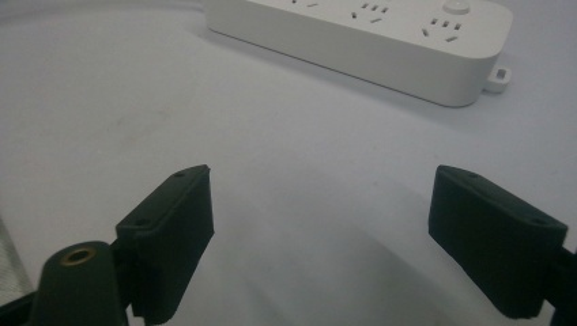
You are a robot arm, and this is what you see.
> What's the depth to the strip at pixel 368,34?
16.1cm
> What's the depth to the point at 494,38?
15.2cm
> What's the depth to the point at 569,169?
13.6cm
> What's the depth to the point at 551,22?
21.9cm
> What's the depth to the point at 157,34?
22.8cm
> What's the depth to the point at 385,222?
12.2cm
